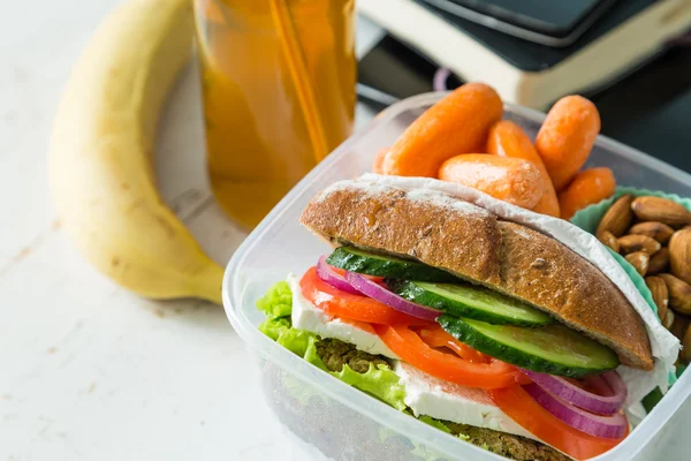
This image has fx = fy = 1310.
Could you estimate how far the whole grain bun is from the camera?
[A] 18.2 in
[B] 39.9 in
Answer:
A
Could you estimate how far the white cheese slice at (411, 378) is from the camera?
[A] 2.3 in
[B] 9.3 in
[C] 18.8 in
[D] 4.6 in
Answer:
C
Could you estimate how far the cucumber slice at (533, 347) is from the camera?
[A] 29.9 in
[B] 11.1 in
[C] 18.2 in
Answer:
C
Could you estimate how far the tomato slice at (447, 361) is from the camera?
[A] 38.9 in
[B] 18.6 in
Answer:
B
